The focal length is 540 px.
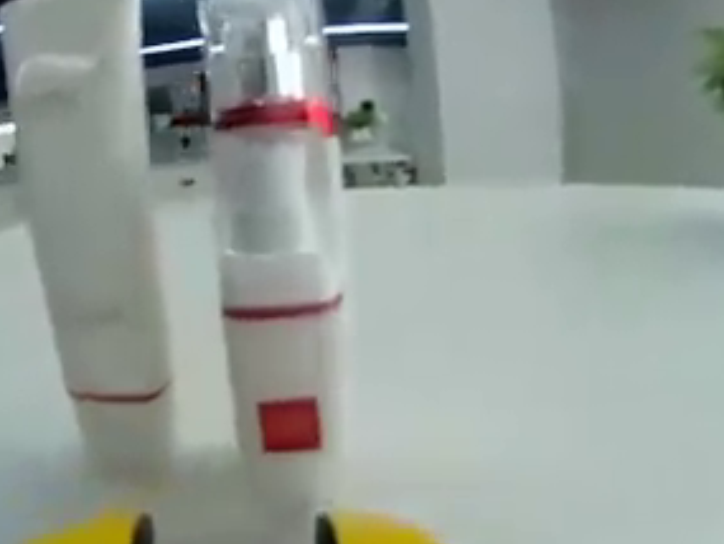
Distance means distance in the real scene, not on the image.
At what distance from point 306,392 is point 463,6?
108.11 inches

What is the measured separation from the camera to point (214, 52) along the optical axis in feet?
0.512

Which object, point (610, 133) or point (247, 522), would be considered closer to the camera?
point (247, 522)

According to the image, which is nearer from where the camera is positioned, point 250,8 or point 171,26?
point 250,8

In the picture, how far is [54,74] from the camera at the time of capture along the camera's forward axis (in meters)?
0.148

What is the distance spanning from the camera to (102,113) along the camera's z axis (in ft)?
0.500

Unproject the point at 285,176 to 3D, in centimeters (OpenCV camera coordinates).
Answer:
(-1.6, -2.1, 11.3)

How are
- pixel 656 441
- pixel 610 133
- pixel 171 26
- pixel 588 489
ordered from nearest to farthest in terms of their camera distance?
1. pixel 588 489
2. pixel 656 441
3. pixel 610 133
4. pixel 171 26

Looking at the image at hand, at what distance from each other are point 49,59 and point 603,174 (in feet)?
10.847

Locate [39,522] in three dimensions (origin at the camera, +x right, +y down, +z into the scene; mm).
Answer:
(-107, 89, 146)

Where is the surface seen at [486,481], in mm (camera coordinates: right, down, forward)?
(49, 75, 182)

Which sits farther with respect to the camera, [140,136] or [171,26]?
[171,26]

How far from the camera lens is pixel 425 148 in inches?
112.78

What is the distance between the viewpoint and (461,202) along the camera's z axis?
0.863 meters

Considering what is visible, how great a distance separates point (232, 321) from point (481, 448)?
0.129 metres

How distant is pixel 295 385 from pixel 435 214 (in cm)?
64.6

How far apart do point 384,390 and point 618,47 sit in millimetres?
3146

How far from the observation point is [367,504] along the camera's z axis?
0.562 feet

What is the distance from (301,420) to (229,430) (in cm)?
10.7

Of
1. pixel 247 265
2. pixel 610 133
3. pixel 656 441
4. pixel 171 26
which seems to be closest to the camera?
pixel 247 265

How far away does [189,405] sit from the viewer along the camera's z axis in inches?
9.29

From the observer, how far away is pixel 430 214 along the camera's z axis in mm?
749

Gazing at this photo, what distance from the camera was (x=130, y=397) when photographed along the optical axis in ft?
0.569
